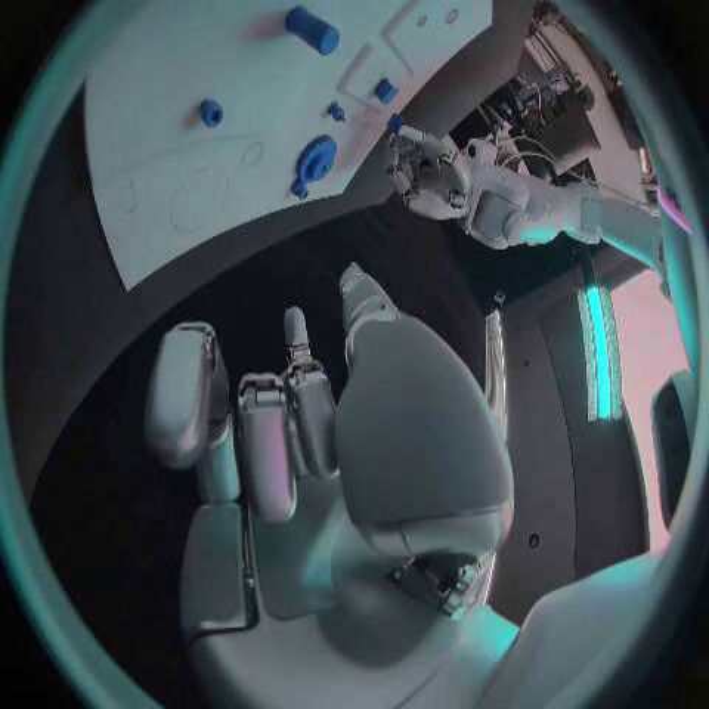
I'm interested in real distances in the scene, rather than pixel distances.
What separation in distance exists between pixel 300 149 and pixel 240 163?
81mm

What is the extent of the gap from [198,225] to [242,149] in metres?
0.076

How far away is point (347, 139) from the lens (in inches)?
8.83

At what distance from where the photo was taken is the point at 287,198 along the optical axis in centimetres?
25.0

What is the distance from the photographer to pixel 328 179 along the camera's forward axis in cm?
28.9

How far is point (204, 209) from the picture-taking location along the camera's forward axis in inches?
5.71

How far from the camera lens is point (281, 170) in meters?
0.191

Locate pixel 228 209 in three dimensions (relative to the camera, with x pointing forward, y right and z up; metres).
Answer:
(0.174, -0.134, 0.129)

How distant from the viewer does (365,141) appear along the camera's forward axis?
25.4cm

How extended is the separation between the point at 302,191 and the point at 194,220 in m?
0.149

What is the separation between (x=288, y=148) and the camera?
0.555ft

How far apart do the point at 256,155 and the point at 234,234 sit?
0.361 feet

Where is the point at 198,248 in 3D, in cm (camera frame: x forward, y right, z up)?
(18.8, -18.3, 10.3)

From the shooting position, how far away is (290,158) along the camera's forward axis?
0.609 feet

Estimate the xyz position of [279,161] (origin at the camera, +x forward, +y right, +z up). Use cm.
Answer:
(17.8, -7.9, 17.6)

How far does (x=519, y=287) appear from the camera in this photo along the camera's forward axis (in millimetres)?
1931

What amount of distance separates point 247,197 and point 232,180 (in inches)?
1.49
